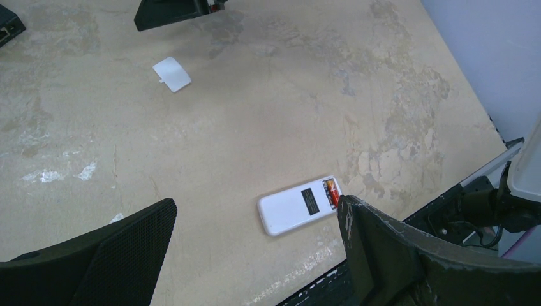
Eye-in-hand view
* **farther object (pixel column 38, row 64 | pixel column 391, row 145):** Pixel column 391, row 145
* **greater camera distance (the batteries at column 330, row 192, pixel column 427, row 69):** Pixel column 427, row 69
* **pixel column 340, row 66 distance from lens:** 51.6 cm
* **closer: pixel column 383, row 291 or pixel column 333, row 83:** Pixel column 383, row 291
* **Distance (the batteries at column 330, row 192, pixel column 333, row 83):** 20.6 cm
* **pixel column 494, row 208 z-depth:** 42.0 cm
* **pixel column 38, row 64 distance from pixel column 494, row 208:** 67.0 cm
